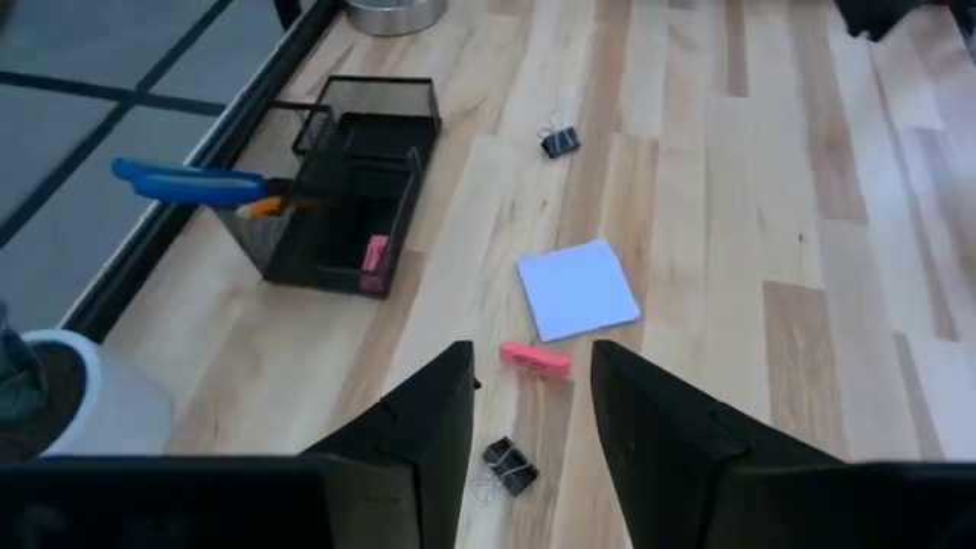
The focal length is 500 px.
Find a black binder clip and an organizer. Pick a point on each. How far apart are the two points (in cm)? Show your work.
Black binder clip: at (510, 473), depth ~ 30.2 cm
Organizer: at (293, 246), depth ~ 37.7 cm
Offset across the image ~ 21.8 cm
Depth offset = 37.7 - 30.2 = 7.5 cm
Distance = sqrt(offset across the image**2 + depth offset**2) = sqrt(21.8**2 + 7.5**2) = 23.1 cm
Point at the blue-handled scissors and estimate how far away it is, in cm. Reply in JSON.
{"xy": [174, 183], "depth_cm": 26.6}
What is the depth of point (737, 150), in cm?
46.6
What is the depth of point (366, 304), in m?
0.385
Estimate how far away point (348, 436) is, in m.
0.064
